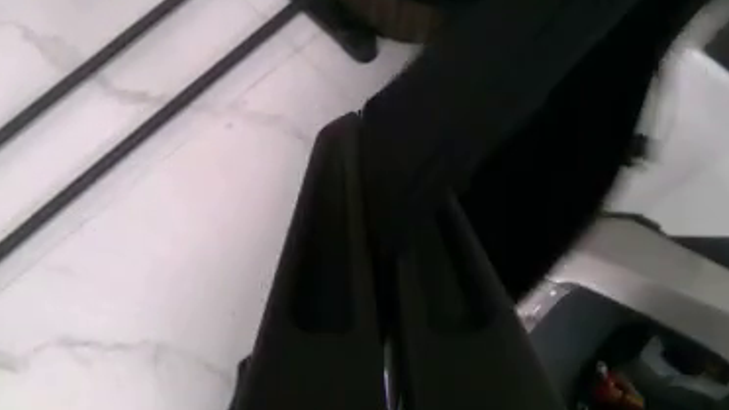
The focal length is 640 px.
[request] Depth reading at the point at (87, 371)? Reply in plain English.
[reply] From the lens, the point at (87, 371) is about 79.9 cm away.
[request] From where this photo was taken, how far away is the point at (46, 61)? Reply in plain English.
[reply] In this image, the depth of the point at (46, 61) is roughly 93.7 cm.
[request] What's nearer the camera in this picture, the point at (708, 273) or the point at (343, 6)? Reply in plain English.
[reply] Comparing the point at (708, 273) and the point at (343, 6), the smaller distance from the camera belongs to the point at (708, 273).
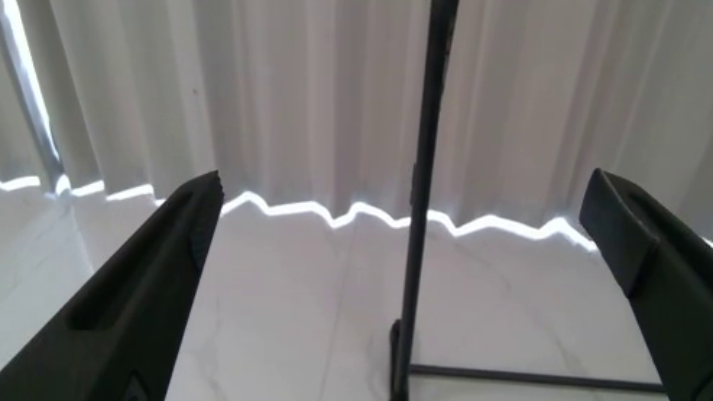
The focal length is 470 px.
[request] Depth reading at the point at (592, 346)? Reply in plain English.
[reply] From the lens, the point at (592, 346) is about 109.2 cm away.
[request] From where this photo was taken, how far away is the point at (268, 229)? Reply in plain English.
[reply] In this image, the depth of the point at (268, 229) is roughly 138.6 cm.
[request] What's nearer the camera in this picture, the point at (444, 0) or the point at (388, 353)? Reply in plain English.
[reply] Comparing the point at (444, 0) and the point at (388, 353), the smaller distance from the camera belongs to the point at (444, 0).
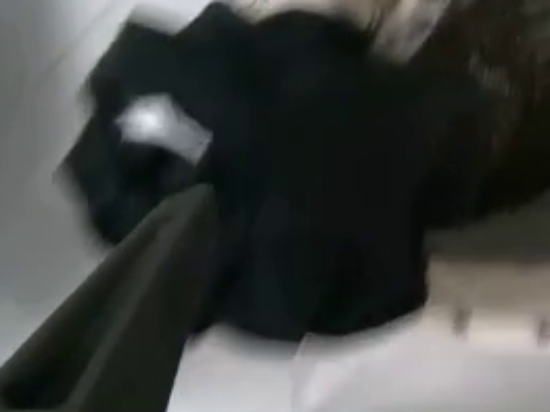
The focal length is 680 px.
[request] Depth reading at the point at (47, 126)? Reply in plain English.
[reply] From the lens, the point at (47, 126) is about 69.7 cm away.
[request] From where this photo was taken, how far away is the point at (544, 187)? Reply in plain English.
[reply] In this image, the depth of the point at (544, 187) is roughly 60.9 cm.
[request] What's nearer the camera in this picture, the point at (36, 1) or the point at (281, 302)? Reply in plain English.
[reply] Comparing the point at (36, 1) and the point at (281, 302), the smaller distance from the camera belongs to the point at (281, 302).
